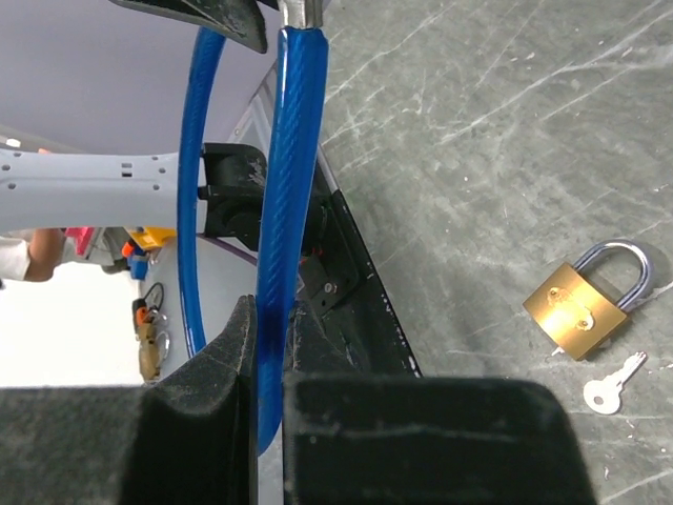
### Estimate the camera's range to the padlock near x=572, y=310.
~0.277 metres

### What does the padlock near x=572, y=310 measure lengthwise?
~0.073 metres

